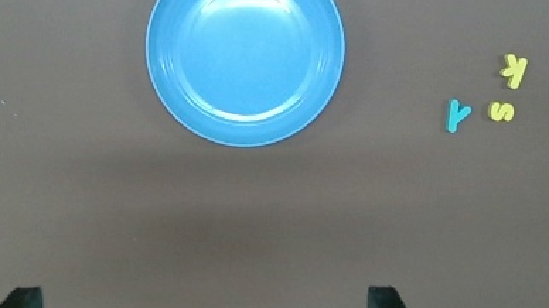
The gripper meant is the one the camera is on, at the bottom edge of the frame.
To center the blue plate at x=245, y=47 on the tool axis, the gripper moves 1.3 cm right and 7.3 cm up.
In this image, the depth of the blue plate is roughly 56.1 cm.
